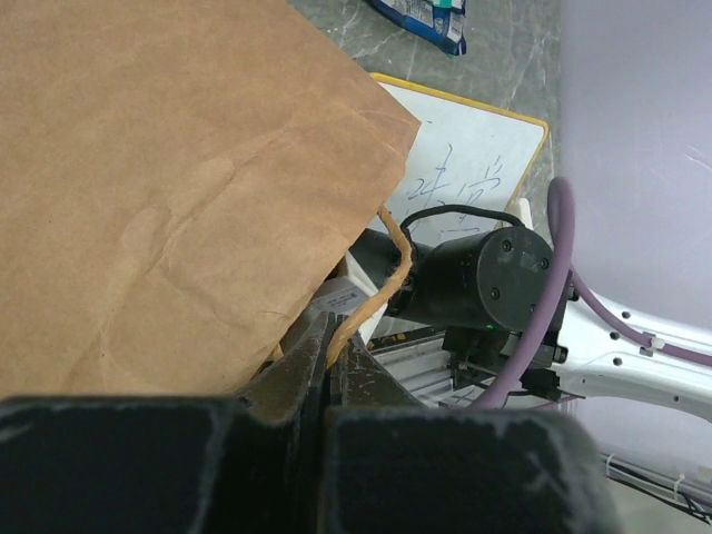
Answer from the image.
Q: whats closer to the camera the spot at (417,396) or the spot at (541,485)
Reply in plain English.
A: Looking at the spot at (417,396) and the spot at (541,485), what sits nearer the lens is the spot at (541,485).
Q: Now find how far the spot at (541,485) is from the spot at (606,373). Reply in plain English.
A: From the spot at (606,373) to the spot at (541,485) it is 12.7 inches.
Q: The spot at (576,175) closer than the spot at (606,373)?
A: no
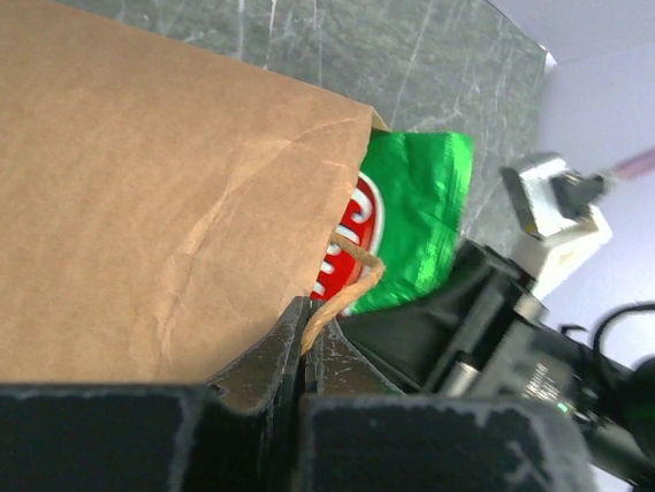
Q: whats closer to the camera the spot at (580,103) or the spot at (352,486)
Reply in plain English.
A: Looking at the spot at (580,103) and the spot at (352,486), what sits nearer the lens is the spot at (352,486).
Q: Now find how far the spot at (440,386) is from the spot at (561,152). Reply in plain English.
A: From the spot at (561,152) to the spot at (440,386) it is 32.6 inches.
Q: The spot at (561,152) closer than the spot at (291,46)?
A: no
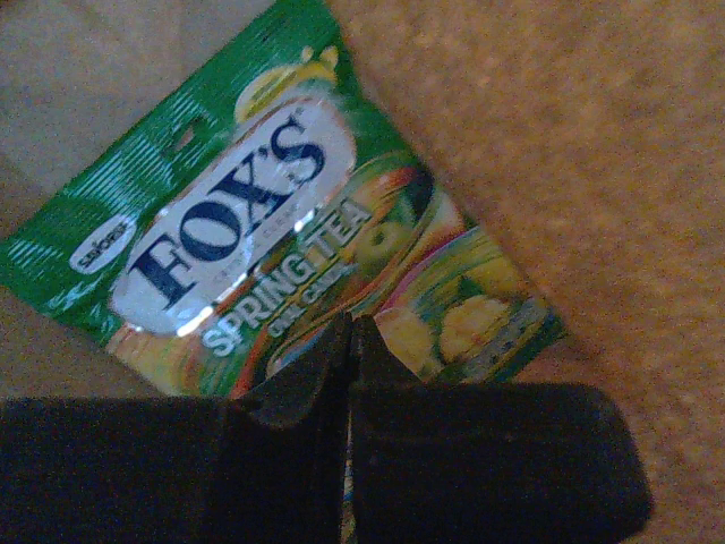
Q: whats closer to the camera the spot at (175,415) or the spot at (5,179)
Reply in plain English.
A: Looking at the spot at (175,415) and the spot at (5,179), what sits nearer the lens is the spot at (175,415).
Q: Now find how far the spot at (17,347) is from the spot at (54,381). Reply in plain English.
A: From the spot at (54,381) to the spot at (17,347) it is 0.6 inches.
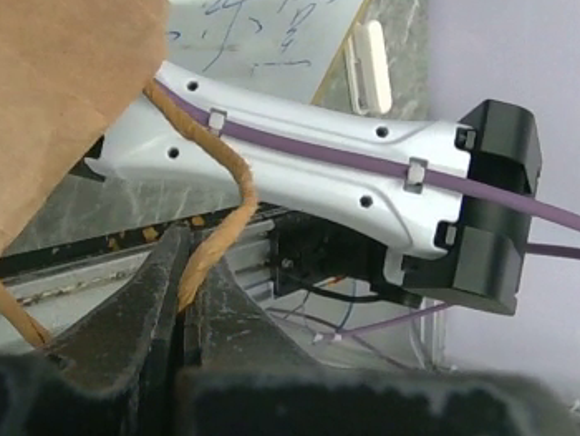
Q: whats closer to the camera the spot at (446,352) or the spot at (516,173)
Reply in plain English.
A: Looking at the spot at (446,352) and the spot at (516,173), what sits nearer the lens is the spot at (516,173).
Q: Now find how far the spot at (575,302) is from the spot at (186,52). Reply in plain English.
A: From the spot at (186,52) to the spot at (575,302) it is 25.4 inches.
